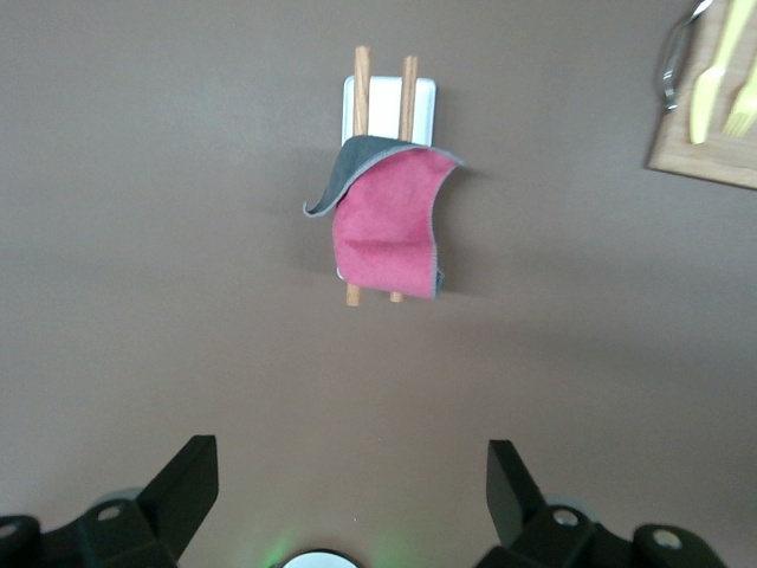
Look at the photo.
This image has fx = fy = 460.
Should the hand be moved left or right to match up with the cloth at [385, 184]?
Right

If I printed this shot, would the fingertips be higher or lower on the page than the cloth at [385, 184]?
Lower

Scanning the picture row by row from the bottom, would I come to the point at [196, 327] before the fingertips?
No

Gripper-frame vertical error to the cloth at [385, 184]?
5.5 inches up

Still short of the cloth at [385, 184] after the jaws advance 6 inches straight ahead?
Yes

